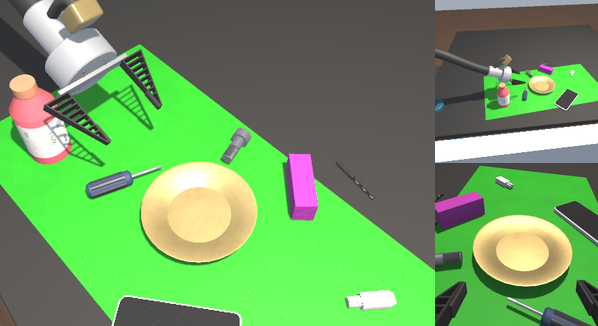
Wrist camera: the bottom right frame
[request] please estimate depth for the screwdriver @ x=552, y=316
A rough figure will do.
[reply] Around 0.17 m.
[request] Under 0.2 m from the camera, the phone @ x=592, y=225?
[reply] Nope.
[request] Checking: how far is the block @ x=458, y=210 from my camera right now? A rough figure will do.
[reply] It's 0.29 m away.
